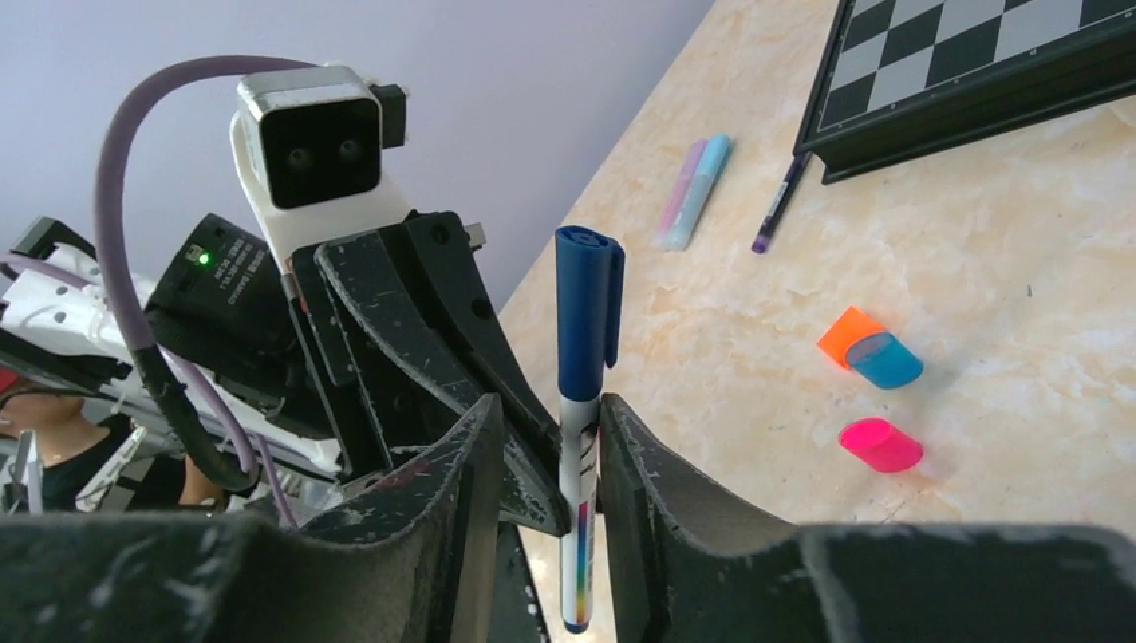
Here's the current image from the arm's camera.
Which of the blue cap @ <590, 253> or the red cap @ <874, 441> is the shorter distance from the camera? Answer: The blue cap.
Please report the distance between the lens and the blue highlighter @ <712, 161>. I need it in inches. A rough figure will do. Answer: 21 inches.
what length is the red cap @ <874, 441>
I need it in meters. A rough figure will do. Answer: 0.04 meters.
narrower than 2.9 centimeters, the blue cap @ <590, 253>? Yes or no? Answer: Yes.
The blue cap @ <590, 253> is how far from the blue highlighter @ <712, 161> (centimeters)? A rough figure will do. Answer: 46 centimeters.
